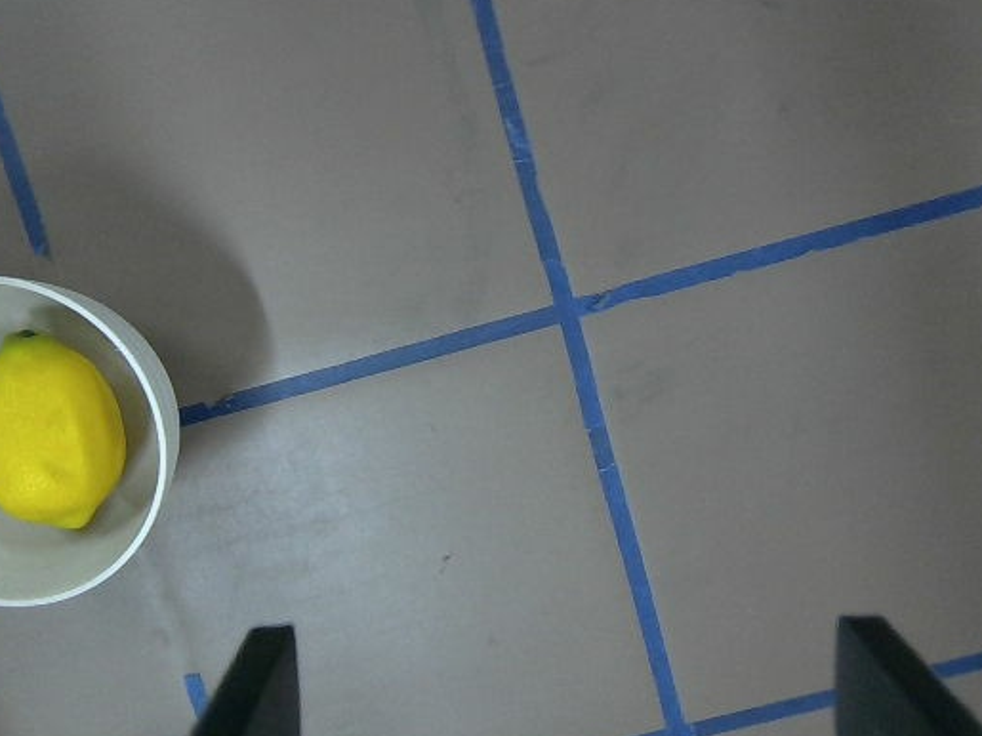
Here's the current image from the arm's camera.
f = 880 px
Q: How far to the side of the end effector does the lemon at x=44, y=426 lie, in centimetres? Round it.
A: 22 centimetres left
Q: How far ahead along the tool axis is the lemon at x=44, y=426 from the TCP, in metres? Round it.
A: 0.24 metres
